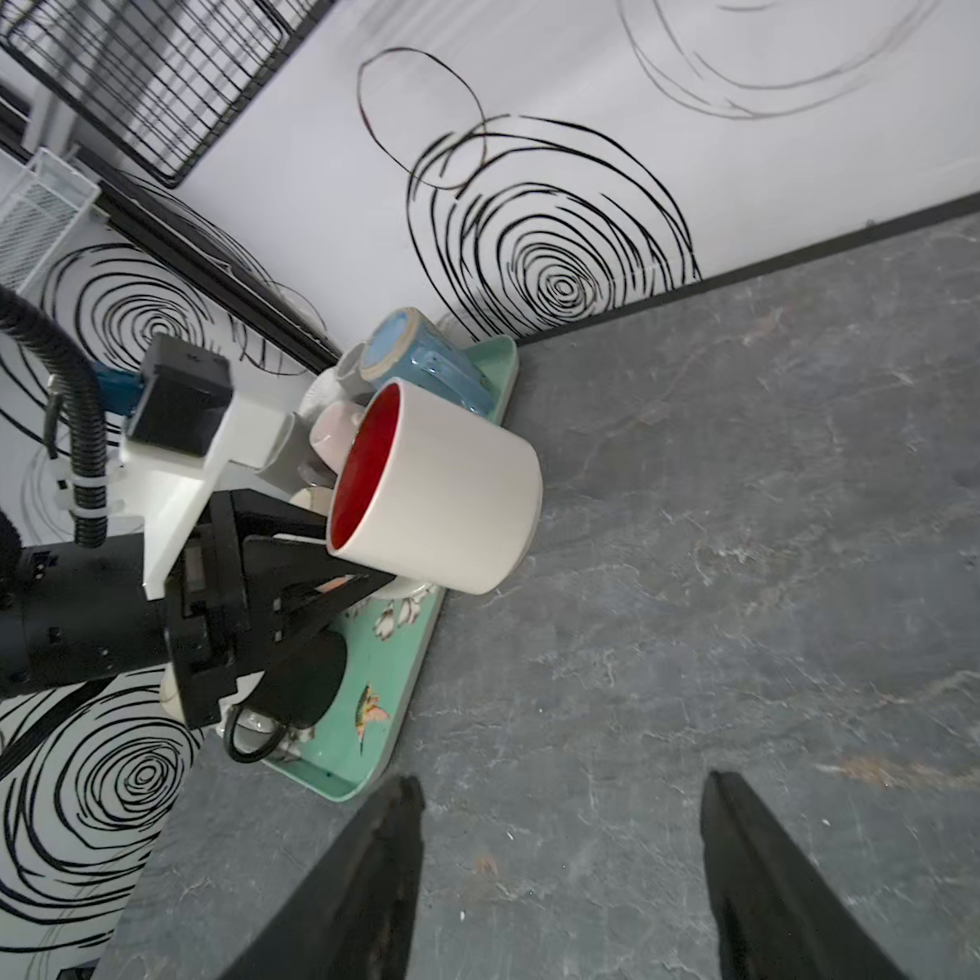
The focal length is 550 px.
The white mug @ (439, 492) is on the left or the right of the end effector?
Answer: left
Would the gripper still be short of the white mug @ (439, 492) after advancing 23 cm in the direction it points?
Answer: no
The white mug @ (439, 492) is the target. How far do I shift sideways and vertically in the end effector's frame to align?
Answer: left: 5.0 cm / down: 2.1 cm
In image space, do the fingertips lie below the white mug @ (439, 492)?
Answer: yes
